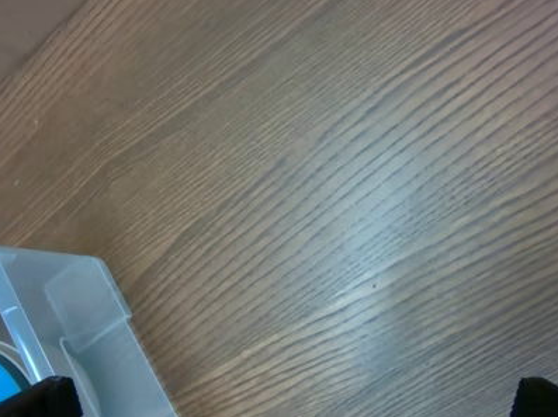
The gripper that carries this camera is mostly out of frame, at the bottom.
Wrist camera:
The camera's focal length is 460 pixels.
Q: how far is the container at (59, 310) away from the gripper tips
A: About 420 mm.
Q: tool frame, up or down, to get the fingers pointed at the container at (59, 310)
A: Down.
